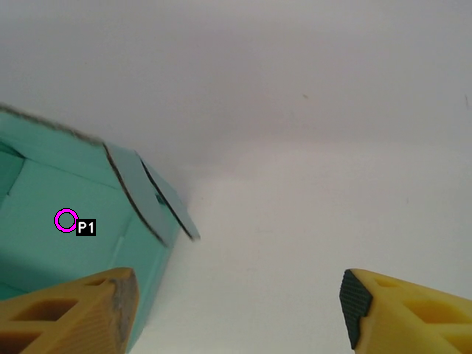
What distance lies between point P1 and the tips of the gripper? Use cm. 19.9cm.
